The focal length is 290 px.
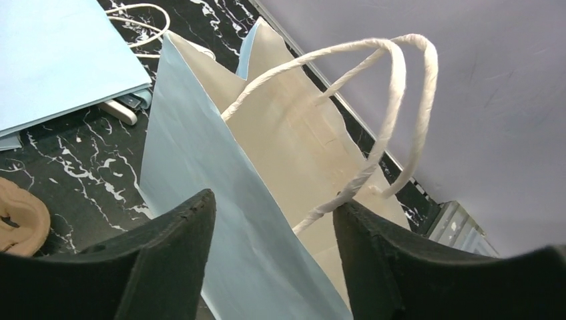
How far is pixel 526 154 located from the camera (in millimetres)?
443

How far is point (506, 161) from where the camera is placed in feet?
1.539

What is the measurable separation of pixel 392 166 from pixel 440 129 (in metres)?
0.107

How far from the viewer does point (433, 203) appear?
58.2 centimetres

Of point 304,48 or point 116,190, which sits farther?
point 304,48

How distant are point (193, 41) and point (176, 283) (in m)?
0.489

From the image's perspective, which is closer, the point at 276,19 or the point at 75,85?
the point at 75,85

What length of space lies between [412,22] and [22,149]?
0.572 metres

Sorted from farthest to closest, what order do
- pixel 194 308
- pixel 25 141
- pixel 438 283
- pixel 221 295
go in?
pixel 25 141 > pixel 221 295 > pixel 194 308 > pixel 438 283

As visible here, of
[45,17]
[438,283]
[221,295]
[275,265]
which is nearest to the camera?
[438,283]

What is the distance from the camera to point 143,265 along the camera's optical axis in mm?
70

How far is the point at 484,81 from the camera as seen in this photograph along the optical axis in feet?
1.390

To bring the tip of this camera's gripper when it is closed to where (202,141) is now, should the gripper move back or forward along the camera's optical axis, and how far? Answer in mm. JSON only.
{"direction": "forward", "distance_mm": 41}

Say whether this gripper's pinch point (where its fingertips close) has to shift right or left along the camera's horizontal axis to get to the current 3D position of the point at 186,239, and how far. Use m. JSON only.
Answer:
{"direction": "left", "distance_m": 0.030}

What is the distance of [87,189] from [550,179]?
0.666 metres

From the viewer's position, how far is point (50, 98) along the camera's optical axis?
0.340 metres

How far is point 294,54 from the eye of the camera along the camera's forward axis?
0.587 m

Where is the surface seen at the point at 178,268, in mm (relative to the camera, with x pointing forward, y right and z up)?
(96, -33, -35)

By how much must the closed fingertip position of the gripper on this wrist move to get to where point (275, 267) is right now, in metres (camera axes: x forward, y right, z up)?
(0.034, 0.001, -0.049)

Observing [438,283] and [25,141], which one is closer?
[438,283]

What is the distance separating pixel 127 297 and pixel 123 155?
0.370 meters

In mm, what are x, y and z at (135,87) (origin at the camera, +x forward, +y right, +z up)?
(384, -190, 101)

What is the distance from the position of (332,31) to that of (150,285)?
0.580 m

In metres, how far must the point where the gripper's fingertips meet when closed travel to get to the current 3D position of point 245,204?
0.037

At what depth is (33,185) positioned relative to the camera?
0.336m

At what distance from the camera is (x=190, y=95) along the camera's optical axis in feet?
0.577

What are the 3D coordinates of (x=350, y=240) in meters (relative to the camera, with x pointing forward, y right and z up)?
(0.113, 0.029, -0.030)
